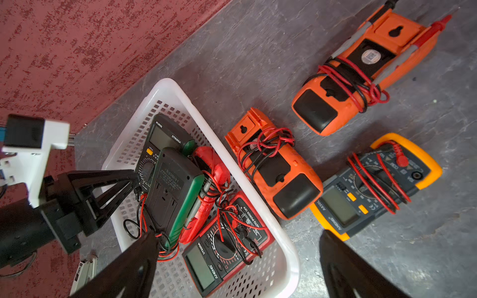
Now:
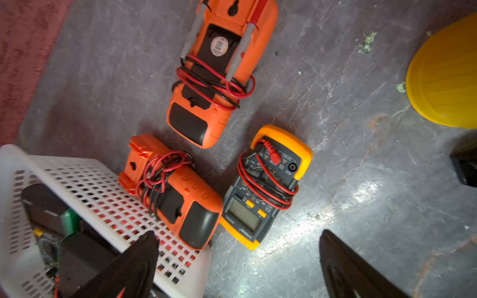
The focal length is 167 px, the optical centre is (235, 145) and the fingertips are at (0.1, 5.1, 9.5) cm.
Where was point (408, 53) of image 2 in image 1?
out of view
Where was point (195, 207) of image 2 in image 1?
[300, 179]
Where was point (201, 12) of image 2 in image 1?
[364, 28]
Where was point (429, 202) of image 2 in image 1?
out of view
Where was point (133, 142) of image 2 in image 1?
[252, 110]
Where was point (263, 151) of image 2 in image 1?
[386, 153]
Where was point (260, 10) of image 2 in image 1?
[427, 37]
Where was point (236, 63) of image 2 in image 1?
[388, 72]
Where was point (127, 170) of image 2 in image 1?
[236, 131]
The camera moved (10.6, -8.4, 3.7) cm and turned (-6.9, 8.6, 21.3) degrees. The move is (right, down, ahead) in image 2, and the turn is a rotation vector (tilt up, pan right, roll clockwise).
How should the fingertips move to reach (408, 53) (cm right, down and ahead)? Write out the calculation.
Match in image 1: out of view, so can't triangulate
Depth by eye ≈ 16.9 cm
Right of the camera ≈ 17.5 cm
Down from the camera ≈ -8.7 cm
Offset = (right, down, depth) - fingertips = (17.5, -8.7, 16.9) - (0.1, 5.1, 9.5) = (17.4, -13.8, 7.4) cm
If I closed now, would that point be between the fingertips? no
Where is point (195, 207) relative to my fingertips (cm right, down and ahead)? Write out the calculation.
Match in image 1: (300, 179)
Lens distortion: small
With the camera's turn undone = (300, 179) rotated by (6.9, -8.6, -21.3) degrees = (276, 138)
Disparity in x = 276 - 195 = 81 px
Pixels from centre = 276 - 235 = 41 px
Depth = (focal length · move right - pixels from centre · move ahead) / disparity = (167 · 10.6 - 41 · 3.7) / 81 = (1770.2 - 151.7) / 81 = 1618.5 / 81 = 20.0 cm
Right of the camera ≈ -4.8 cm
Down from the camera ≈ 6.9 cm
Offset = (right, down, depth) - fingertips = (-4.8, 6.9, 20.0) - (0.1, 5.1, 9.5) = (-4.9, 1.8, 10.5) cm
If I closed now, would that point be between the fingertips? no
